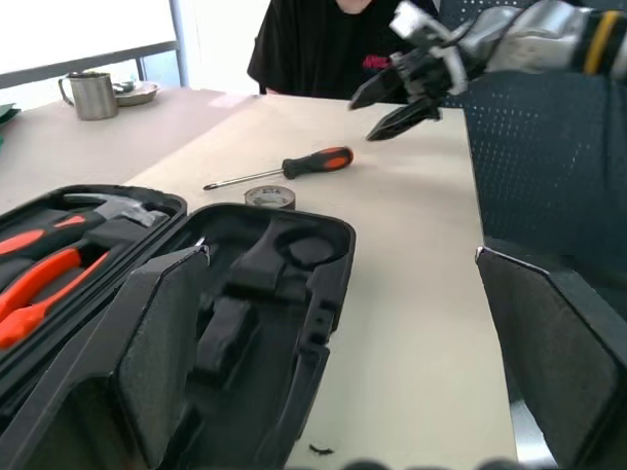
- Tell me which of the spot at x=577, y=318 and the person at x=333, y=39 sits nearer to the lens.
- The closer one is the spot at x=577, y=318.
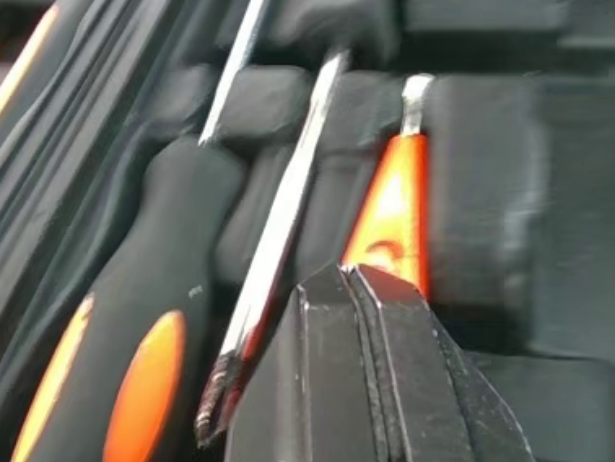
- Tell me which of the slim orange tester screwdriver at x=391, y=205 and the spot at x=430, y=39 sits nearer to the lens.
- The closer one is the slim orange tester screwdriver at x=391, y=205.
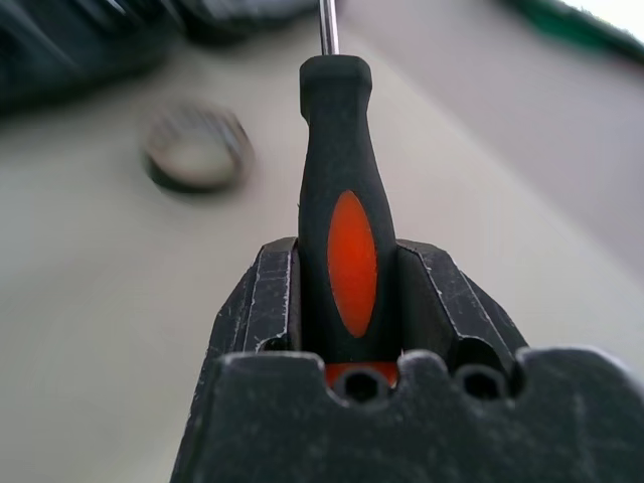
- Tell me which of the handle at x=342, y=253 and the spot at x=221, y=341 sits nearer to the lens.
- The closer one is the spot at x=221, y=341.
